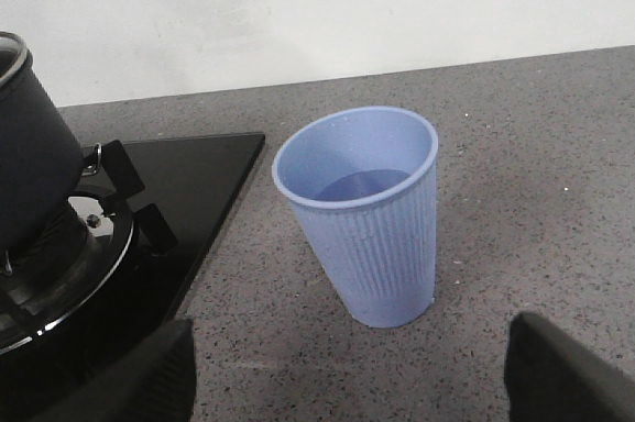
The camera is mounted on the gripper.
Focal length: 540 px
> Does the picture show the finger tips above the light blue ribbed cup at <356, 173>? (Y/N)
N
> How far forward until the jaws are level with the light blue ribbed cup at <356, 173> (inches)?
7.9
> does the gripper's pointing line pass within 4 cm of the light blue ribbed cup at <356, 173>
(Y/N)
Y
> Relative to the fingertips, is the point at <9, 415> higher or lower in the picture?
lower
